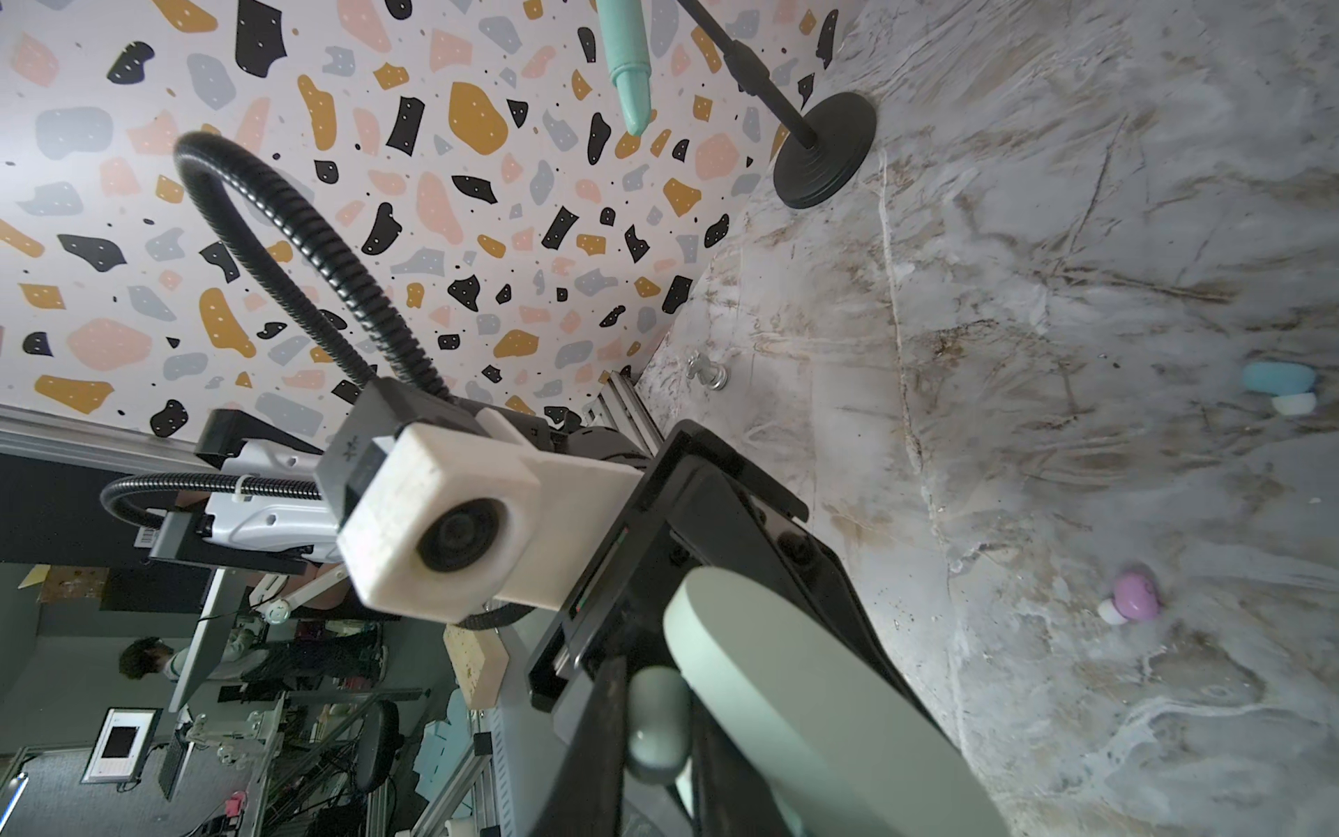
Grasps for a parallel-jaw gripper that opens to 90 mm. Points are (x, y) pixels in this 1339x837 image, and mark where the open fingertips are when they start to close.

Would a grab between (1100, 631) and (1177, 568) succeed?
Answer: Yes

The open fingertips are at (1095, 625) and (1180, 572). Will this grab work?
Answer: Yes

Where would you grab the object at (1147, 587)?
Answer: [[1114, 638], [1154, 558]]

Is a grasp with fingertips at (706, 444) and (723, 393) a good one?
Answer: No

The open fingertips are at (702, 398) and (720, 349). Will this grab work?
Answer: Yes

